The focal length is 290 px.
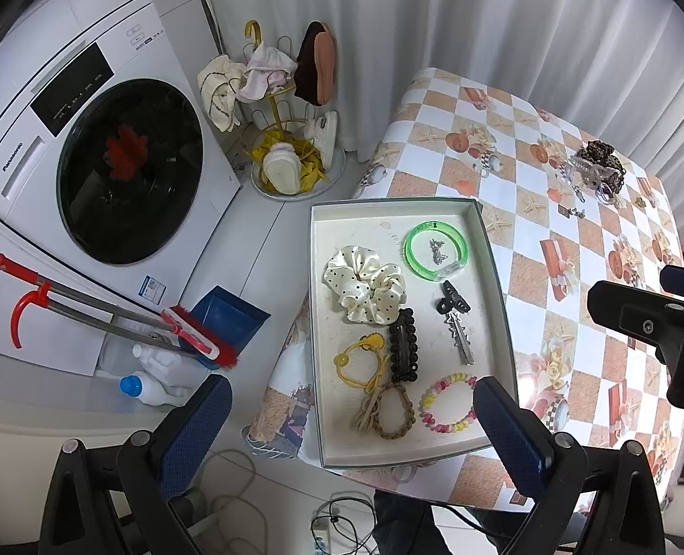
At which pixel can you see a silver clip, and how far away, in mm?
(459, 335), 300 mm

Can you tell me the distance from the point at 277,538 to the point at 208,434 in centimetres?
97.1

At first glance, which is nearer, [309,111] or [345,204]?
[345,204]

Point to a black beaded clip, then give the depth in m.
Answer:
[403, 347], 0.294 m

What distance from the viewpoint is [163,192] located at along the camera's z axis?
27.26 inches

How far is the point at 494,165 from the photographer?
40.6 cm

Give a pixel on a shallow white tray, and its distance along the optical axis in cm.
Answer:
(494, 274), 30.3 cm

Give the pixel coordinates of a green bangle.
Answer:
(435, 251)

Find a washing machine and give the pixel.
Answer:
[90,161]

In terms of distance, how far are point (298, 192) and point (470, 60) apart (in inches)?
29.87

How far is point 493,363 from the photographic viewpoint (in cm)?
29.1

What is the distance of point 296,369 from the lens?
308mm

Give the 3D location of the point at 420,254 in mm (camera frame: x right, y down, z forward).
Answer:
(95, -29, 343)

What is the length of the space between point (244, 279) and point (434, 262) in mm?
786

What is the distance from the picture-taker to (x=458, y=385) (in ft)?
0.933

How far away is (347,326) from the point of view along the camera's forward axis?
316 mm

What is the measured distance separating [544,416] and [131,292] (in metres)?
0.973

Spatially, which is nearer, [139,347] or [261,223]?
[139,347]

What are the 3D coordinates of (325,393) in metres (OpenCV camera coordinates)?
(-0.018, 0.124, 0.291)

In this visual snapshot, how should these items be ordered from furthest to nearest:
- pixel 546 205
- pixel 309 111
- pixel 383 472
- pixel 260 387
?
pixel 309 111 → pixel 260 387 → pixel 546 205 → pixel 383 472

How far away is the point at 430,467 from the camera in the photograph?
256 mm

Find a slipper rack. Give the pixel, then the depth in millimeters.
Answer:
(274, 105), 838 millimeters

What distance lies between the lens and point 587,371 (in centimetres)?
27.4
